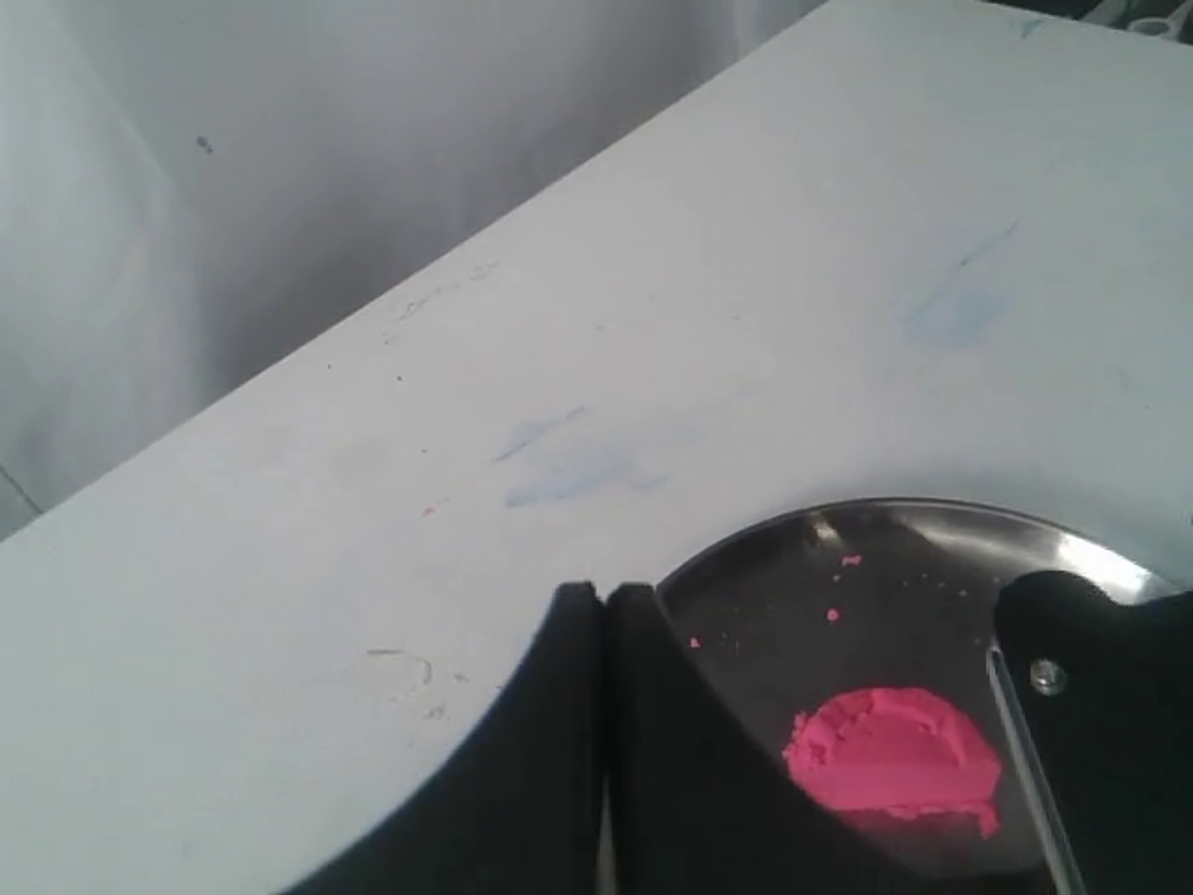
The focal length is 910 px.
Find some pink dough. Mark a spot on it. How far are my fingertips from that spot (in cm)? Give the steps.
Where the fingertips would meet: at (606, 650), depth ≈ 12.0 cm
Pink dough: at (897, 754), depth ≈ 30.8 cm
Forward = object depth − fingertip depth = 30.8 − 12.0 = 18.8 cm
Right of the fingertips ≈ 10.0 cm
Down from the fingertips ≈ 8.4 cm
Distance = √(forward² + right² + down²) = √(18.8² + 10.0² + 8.4²) = 22.9 cm
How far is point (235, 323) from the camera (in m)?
0.603
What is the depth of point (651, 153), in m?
0.659
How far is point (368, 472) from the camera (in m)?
0.480
